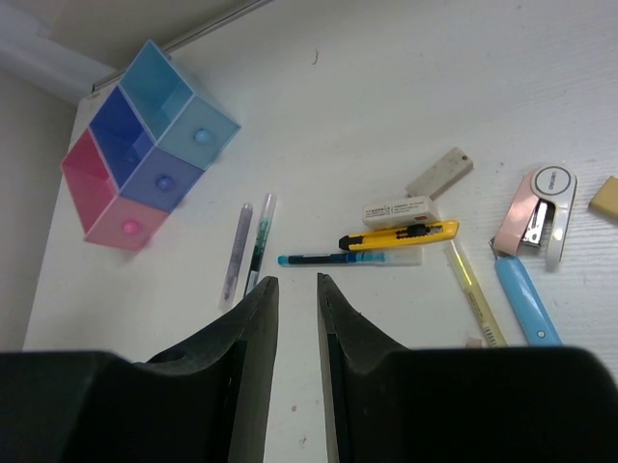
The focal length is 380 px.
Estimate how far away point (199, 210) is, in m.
0.472
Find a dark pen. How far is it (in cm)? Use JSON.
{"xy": [327, 259], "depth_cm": 34.9}
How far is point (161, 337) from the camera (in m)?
0.451
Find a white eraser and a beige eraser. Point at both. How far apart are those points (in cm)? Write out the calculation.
White eraser: at (398, 211), depth ≈ 30.3 cm
Beige eraser: at (439, 175), depth ≈ 31.0 cm
Offset in the image plane ≈ 4.7 cm
Depth offset = 31.0 - 30.3 = 0.7 cm
Straight-line distance = √(offset in the image plane² + depth offset²) = √(4.7² + 0.7²) = 4.8 cm
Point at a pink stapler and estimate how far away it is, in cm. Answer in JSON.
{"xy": [535, 214], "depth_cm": 25.9}
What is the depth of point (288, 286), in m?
0.375
